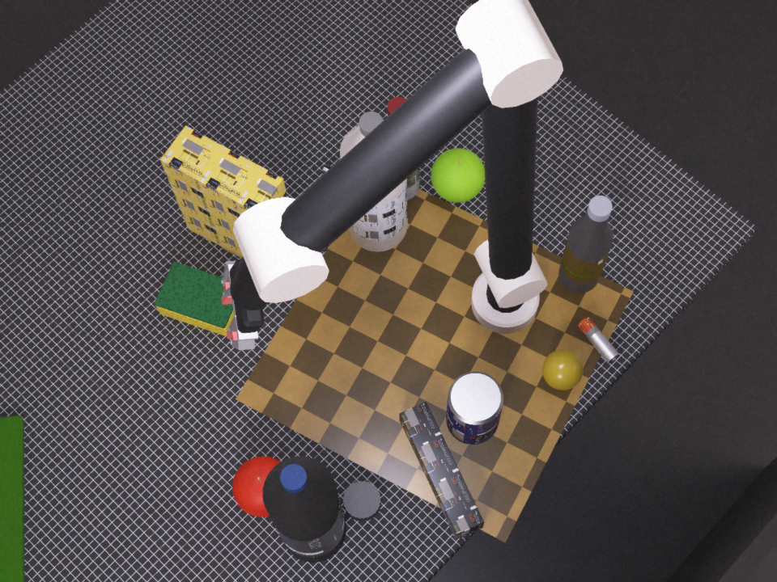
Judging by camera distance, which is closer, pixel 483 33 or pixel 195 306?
pixel 483 33

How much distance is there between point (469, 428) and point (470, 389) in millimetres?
52

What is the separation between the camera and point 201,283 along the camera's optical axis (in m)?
1.81

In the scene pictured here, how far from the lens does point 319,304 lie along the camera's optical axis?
1837 mm

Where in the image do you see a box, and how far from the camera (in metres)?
[441,470], 1.703 metres

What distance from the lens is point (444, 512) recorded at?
169.8 centimetres

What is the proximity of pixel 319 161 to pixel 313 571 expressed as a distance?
0.62m

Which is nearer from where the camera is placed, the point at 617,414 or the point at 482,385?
the point at 482,385

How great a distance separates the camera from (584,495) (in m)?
2.52

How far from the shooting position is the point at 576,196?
1.90 meters

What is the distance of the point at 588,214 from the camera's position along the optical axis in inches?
64.67

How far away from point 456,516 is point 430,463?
0.08 metres

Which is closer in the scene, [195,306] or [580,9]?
[195,306]

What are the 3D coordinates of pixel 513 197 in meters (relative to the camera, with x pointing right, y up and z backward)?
(0.141, 0.106, -1.422)

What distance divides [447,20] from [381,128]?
0.86 metres

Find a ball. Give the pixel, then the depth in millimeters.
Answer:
(562, 369), 1734 millimeters

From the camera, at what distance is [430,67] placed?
6.507ft

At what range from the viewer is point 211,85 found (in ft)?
6.49

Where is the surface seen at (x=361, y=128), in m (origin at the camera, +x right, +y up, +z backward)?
(-0.034, 0.206, -1.591)
